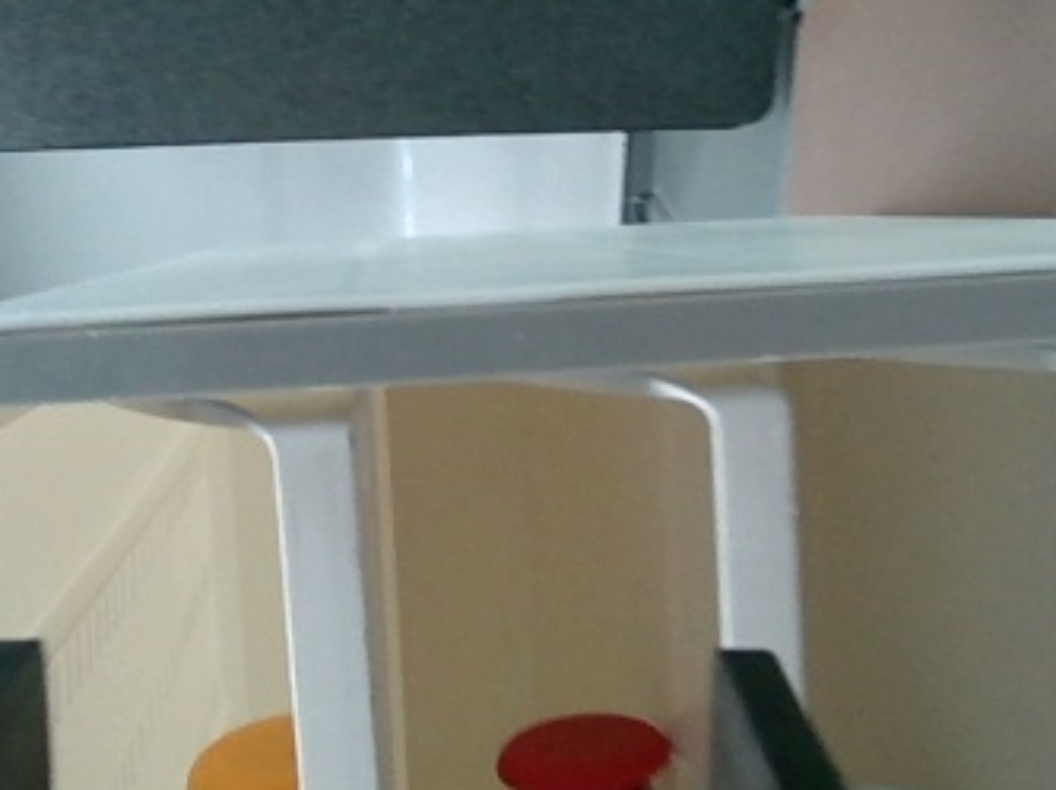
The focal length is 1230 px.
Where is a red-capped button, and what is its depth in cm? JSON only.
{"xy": [585, 763], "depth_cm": 26.8}
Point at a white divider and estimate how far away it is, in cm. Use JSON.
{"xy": [328, 690], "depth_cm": 18.4}
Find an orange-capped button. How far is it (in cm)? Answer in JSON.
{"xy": [252, 785], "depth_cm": 24.8}
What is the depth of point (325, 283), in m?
0.21
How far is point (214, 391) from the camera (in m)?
0.18
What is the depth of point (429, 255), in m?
0.30
